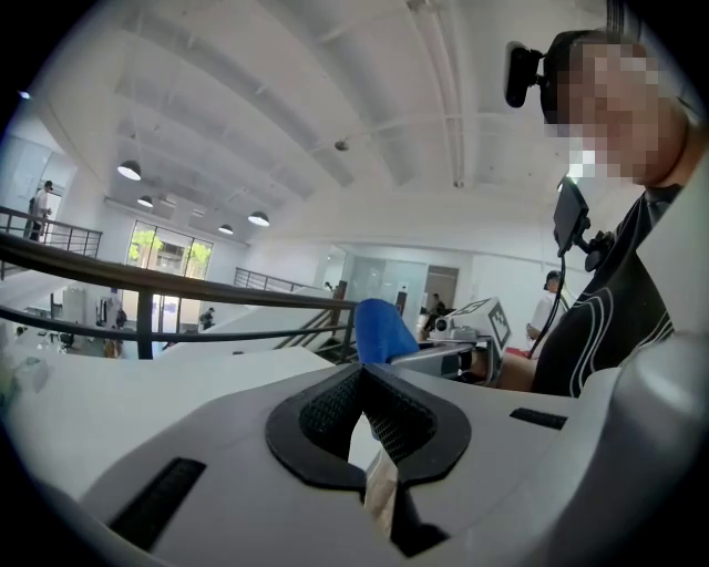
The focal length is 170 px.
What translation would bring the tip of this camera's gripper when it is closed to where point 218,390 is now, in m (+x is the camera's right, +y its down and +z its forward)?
(-0.434, 0.271, 0.256)

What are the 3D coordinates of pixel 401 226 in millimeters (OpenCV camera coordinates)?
(865, -1175, 3289)

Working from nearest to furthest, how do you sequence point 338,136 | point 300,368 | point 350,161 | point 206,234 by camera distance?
point 300,368 < point 338,136 < point 350,161 < point 206,234

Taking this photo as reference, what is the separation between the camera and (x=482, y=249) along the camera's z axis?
254.7cm

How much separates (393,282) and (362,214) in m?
2.326

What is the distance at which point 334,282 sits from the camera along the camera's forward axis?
540.4 cm

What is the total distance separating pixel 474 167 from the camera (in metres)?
2.163

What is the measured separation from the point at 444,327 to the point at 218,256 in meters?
7.784

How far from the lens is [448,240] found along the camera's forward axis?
284.5cm

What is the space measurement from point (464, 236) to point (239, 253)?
7.647m

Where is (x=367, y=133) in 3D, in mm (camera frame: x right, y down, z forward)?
(123, -2387, 2132)

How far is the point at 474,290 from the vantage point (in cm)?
287.5

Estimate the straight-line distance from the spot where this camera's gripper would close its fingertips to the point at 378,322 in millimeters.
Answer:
60

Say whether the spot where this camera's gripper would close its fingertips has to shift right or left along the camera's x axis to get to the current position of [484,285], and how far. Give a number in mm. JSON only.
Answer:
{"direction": "right", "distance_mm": 2235}

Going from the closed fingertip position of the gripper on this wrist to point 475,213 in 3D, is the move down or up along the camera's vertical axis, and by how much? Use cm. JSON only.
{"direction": "up", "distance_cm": 137.1}

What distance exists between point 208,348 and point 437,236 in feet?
12.720

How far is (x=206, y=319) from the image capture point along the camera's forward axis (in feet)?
14.840

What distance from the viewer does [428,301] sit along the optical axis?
481.2 cm

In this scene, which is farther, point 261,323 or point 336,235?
point 336,235

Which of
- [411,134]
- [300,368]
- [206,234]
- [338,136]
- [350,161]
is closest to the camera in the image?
[300,368]

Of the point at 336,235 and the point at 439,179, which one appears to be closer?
the point at 439,179

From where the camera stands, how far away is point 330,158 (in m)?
3.224

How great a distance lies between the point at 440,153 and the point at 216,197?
22.323 feet

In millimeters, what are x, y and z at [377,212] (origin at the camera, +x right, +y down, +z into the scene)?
(398, -1605, 3574)

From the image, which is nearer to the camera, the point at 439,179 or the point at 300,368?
the point at 300,368

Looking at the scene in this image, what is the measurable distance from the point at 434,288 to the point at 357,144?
420.3cm

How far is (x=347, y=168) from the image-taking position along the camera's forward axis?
3.532m
